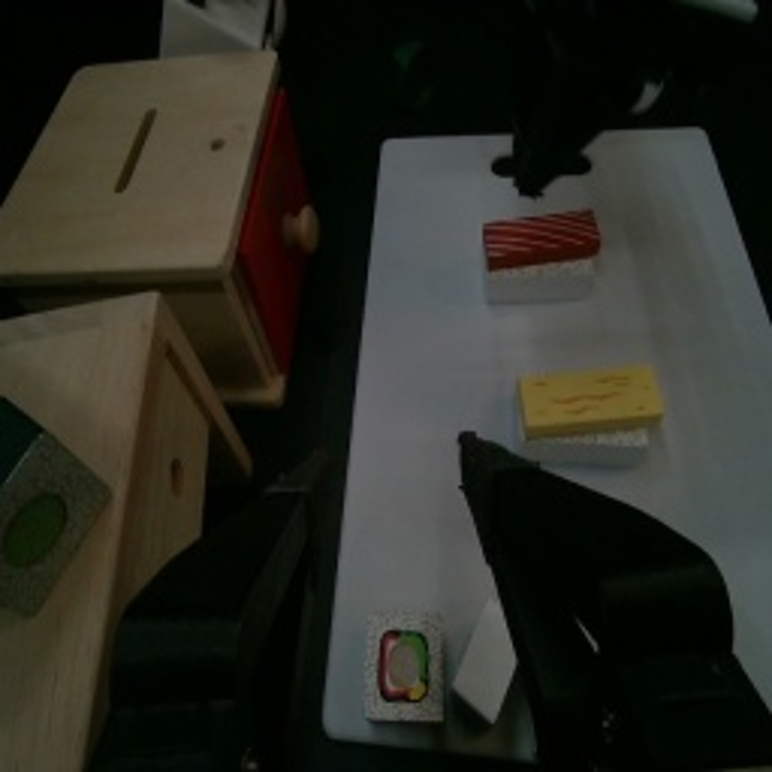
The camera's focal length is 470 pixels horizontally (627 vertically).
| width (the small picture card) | 0.036 meters |
